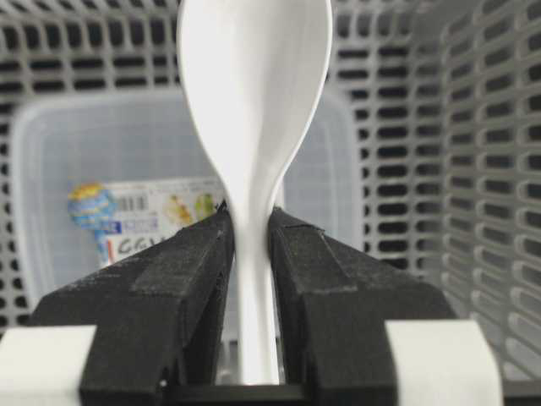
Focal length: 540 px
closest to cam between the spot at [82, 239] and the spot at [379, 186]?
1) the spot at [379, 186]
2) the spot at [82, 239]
2
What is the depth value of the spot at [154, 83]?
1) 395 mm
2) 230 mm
1
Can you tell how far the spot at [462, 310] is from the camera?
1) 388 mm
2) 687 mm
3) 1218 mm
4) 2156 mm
1
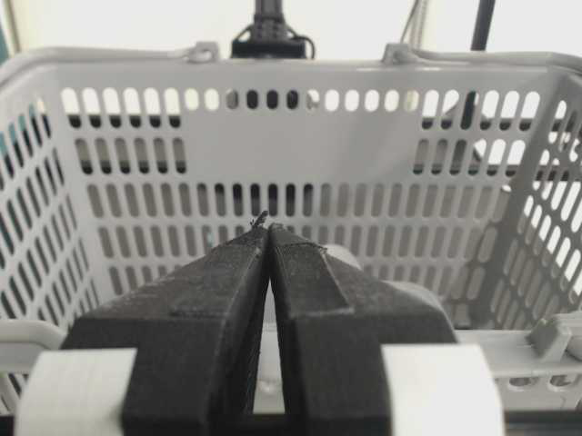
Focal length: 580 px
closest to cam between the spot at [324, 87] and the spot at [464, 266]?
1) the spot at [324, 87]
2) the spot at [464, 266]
1
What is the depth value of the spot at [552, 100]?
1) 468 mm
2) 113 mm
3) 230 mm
1
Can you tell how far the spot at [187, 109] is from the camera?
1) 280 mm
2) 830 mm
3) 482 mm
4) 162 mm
3
